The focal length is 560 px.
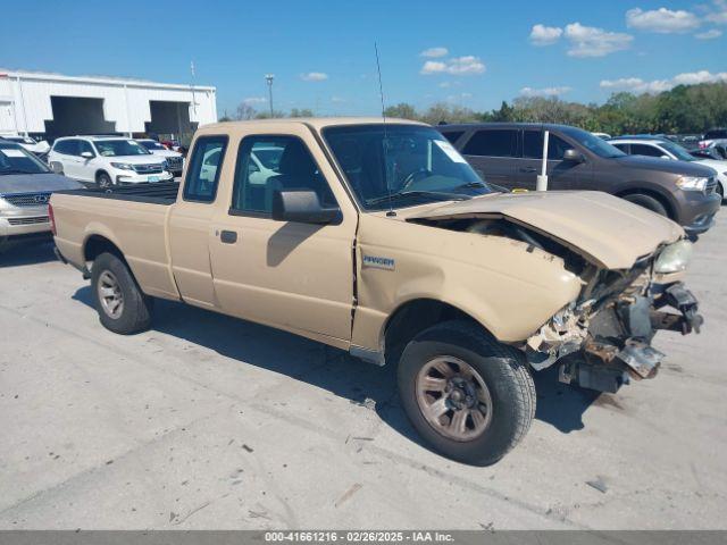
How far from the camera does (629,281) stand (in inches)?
135

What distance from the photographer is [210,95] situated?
1994 inches

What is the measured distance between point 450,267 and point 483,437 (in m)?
1.01

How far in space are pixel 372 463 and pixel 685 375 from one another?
9.07 feet

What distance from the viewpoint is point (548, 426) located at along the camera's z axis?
3.78 metres

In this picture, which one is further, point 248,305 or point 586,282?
point 248,305

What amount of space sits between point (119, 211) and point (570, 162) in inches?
279

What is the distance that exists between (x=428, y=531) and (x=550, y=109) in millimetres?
38751

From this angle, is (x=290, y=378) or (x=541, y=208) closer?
(x=541, y=208)

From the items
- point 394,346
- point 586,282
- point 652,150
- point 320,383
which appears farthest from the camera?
point 652,150

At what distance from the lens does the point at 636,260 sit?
3.11 meters

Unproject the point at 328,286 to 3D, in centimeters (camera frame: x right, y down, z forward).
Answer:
(-23, 9, 376)

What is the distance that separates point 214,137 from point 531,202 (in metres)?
2.59

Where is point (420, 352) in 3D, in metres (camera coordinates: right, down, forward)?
(0.35, 0.49, 3.41)

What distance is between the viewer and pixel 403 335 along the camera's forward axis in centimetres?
382

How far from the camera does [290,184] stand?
4047 mm

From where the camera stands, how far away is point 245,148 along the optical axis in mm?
4316

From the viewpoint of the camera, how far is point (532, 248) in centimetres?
302

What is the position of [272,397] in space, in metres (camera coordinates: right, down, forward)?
(-0.69, 0.95, 4.26)

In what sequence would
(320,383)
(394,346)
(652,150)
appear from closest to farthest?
(394,346)
(320,383)
(652,150)

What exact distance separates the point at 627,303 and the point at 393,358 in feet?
7.08

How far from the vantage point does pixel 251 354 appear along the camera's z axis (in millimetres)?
5109

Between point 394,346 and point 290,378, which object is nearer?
point 394,346
